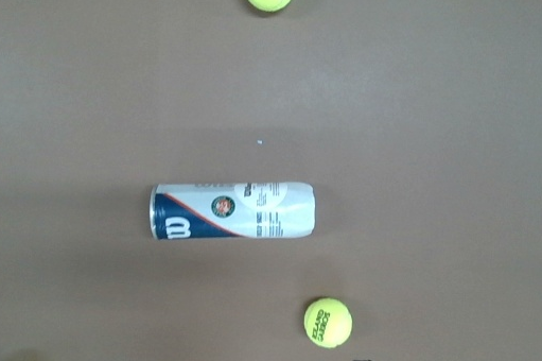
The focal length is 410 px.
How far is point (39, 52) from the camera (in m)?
0.55
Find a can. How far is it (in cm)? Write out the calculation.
Location: (212, 210)
Edges: (149, 211), (314, 210)
Size in pixels = sqrt((314 - 149)**2 + (211 - 210)**2) = 165 px
True size ~ 20.8 cm
Distance from the camera = focal length * true size / size in pixels = 410 * 20.8 / 165 = 51.7 cm
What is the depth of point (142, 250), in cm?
60.6
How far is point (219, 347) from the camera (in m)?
0.64
